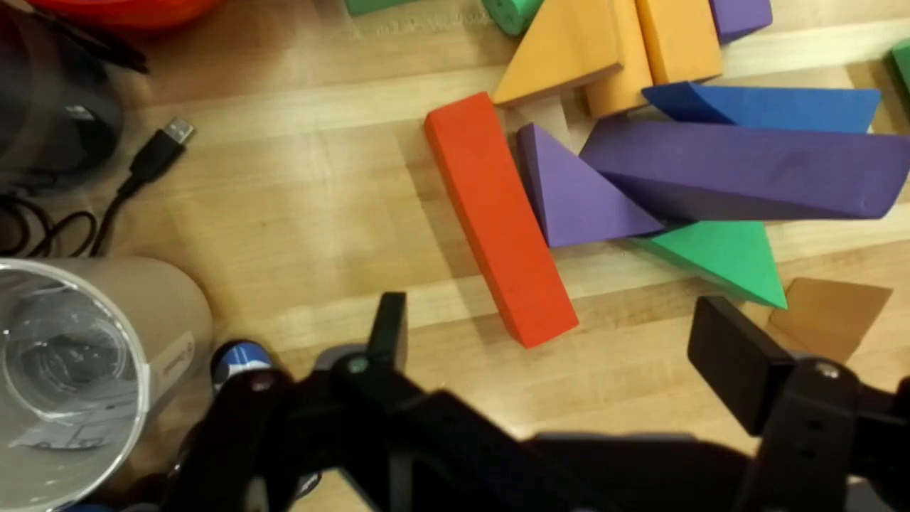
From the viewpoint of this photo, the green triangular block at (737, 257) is 32.3 cm away.
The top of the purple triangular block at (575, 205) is 3.9 cm above the table.
